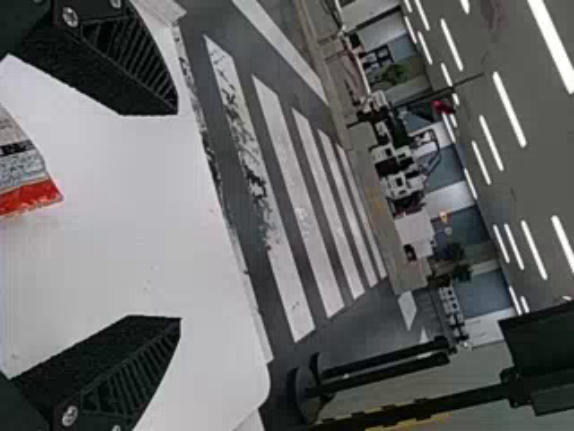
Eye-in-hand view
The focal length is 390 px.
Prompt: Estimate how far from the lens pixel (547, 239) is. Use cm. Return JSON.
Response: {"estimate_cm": 627}

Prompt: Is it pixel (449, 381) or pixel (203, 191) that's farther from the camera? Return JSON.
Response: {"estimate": "pixel (449, 381)"}

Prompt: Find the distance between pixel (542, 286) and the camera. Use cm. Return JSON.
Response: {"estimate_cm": 787}

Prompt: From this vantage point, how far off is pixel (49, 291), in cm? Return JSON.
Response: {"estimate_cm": 38}

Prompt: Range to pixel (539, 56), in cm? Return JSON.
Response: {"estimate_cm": 409}

